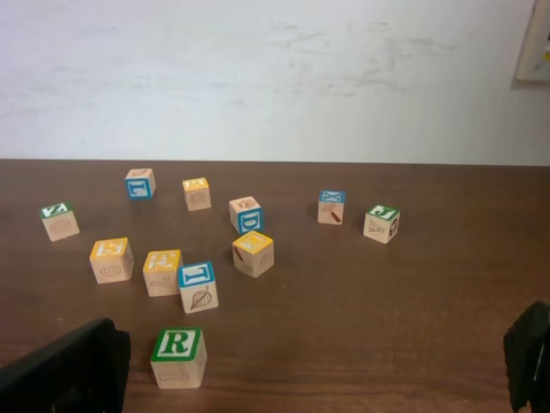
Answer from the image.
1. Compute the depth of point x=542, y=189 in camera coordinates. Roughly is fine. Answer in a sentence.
Point x=542, y=189 is at a depth of 0.53 m.
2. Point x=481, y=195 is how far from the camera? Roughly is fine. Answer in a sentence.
Relative to the camera, point x=481, y=195 sits at a depth of 0.51 m.
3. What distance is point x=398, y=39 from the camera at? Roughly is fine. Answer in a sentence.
In this image, the depth of point x=398, y=39 is roughly 0.52 m.
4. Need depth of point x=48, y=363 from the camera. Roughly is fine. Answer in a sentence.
The camera depth at point x=48, y=363 is 0.07 m.
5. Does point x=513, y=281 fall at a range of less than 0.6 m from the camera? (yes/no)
Yes
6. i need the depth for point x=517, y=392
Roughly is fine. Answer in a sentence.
The range from the camera to point x=517, y=392 is 0.09 m.
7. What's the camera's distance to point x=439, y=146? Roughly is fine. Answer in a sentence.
In camera coordinates, point x=439, y=146 has a depth of 0.60 m.
